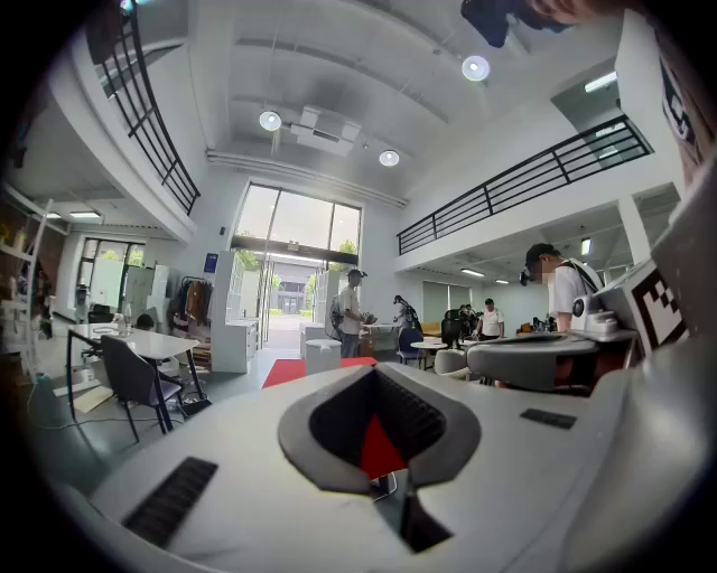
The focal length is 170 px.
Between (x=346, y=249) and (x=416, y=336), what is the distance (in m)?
3.255

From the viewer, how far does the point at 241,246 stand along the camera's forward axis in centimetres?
367.0

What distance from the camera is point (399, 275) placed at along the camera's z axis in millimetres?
5371

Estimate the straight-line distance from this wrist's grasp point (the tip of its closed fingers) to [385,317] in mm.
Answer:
4964

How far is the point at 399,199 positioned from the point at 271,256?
14.057 feet

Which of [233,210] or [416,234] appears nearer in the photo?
[233,210]

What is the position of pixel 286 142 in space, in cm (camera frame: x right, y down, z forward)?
(-227.1, -396.8, 368.9)

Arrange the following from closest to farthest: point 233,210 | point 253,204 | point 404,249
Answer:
point 233,210
point 253,204
point 404,249

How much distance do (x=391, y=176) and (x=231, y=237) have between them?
5.199 meters

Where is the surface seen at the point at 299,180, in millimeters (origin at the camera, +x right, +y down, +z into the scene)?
(-1903, -2908, 4192)

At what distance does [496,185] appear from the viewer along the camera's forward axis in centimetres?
265.5

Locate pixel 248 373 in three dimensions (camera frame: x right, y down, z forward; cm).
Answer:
(-189.9, 145.8, 219.1)

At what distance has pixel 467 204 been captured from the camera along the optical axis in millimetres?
3327

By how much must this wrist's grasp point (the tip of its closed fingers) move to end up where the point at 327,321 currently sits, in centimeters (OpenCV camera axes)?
(-78.7, 73.2, 317.2)

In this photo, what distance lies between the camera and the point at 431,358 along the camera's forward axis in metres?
2.803

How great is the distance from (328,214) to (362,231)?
3.795 feet

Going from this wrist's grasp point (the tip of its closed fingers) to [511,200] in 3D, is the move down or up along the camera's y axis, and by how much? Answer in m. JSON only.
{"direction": "up", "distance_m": 1.636}

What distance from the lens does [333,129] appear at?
3.003 m

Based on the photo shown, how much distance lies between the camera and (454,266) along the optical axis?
4.981m

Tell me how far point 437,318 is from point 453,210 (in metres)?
3.975

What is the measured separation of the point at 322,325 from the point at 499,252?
176.67 inches

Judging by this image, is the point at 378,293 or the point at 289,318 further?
the point at 378,293

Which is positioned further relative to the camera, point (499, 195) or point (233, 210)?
point (233, 210)

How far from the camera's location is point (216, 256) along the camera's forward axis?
10.203 feet

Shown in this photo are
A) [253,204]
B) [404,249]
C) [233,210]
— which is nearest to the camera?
[233,210]

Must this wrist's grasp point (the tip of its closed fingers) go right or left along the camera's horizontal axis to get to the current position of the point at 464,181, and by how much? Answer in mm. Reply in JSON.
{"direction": "right", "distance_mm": 2316}

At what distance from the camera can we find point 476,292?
22.676ft
